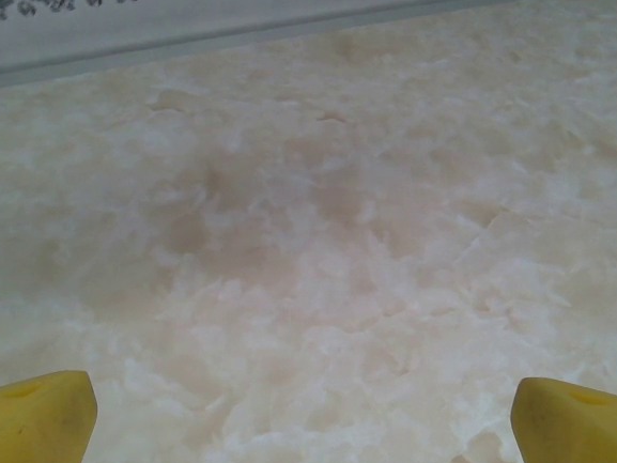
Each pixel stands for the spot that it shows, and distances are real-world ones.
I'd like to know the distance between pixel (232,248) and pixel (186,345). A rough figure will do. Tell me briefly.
Somewhere around 8 cm.

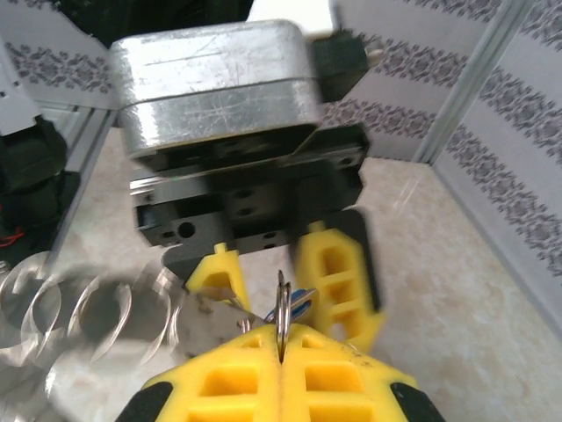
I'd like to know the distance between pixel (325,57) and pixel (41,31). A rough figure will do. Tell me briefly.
Somewhere around 72 cm.

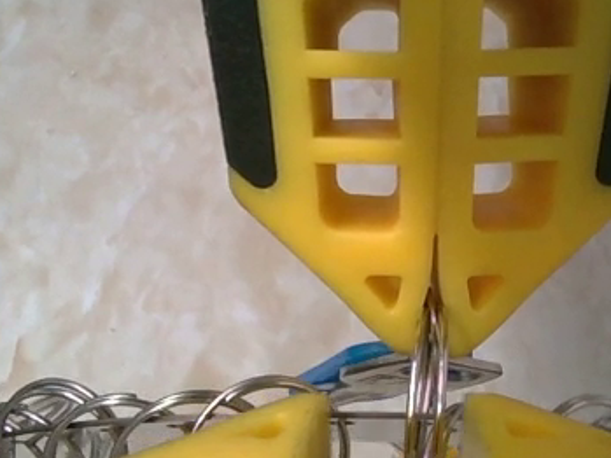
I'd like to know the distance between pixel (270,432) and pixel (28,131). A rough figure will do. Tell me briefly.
Somewhere around 32 cm.

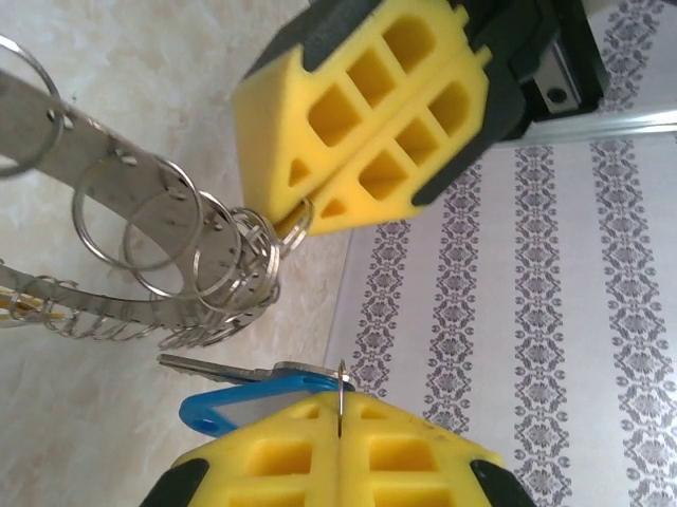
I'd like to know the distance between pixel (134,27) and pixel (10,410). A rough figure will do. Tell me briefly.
Somewhere around 30 cm.

